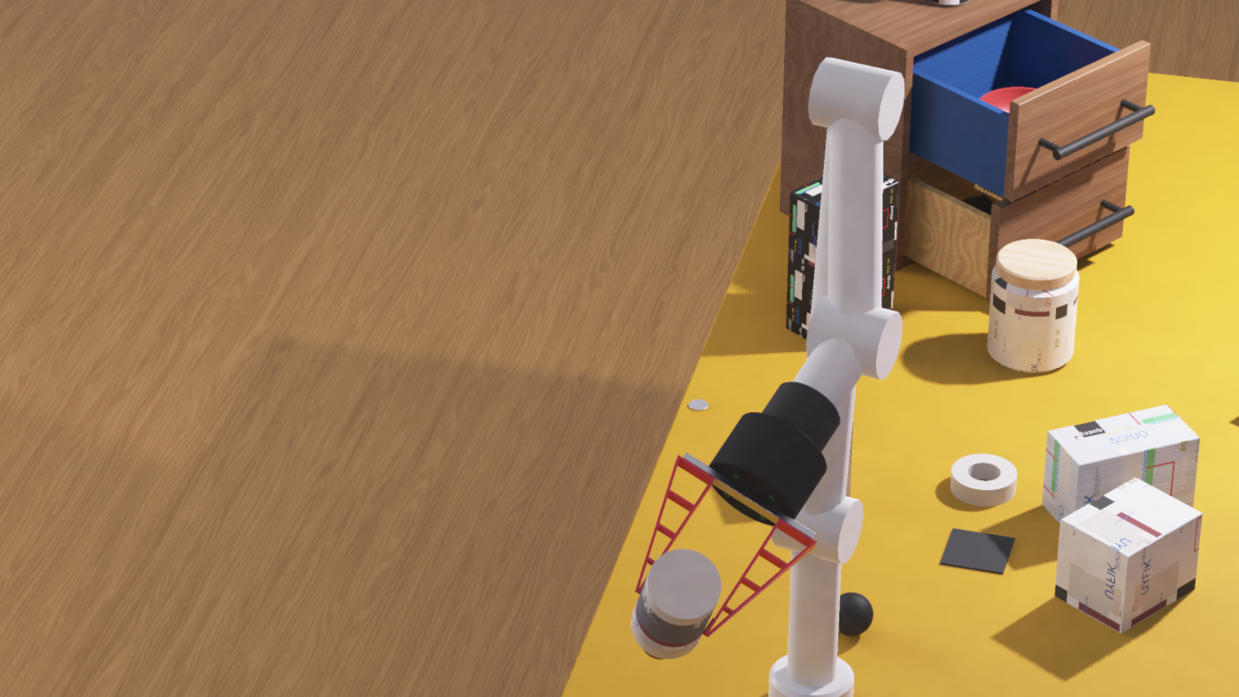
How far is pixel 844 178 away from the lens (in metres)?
3.06

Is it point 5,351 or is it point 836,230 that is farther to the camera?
point 5,351

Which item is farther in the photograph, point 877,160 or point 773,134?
point 773,134

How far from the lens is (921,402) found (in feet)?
12.38

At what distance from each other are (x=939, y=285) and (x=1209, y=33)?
8.322 feet

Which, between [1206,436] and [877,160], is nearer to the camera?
[877,160]

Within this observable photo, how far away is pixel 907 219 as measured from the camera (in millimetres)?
3975

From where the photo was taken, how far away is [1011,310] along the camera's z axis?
3.79m

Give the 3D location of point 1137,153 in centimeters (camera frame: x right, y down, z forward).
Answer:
(57.7, -21.7, 421.6)

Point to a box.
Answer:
[1127,555]

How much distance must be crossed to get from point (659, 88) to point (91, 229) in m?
0.99

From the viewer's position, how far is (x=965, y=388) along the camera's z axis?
3.79 meters

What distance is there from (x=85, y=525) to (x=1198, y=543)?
206.1 centimetres

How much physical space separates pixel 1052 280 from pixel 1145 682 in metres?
0.53

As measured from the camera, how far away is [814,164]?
4028 mm

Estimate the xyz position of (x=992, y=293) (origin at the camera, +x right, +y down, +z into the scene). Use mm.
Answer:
(375, -56, 3806)

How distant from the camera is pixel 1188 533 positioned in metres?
3.45

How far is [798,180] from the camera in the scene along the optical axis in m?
4.06
